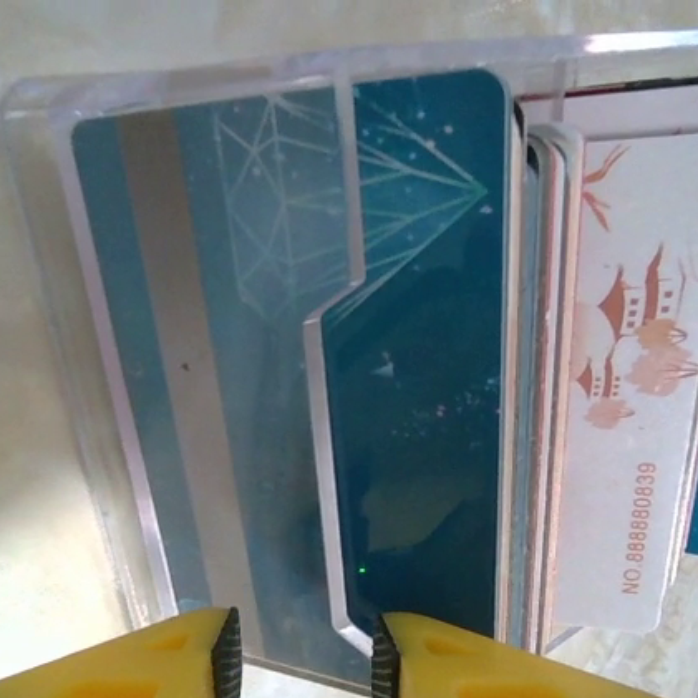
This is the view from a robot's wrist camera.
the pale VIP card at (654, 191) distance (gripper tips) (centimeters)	7.9
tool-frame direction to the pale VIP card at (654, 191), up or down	up
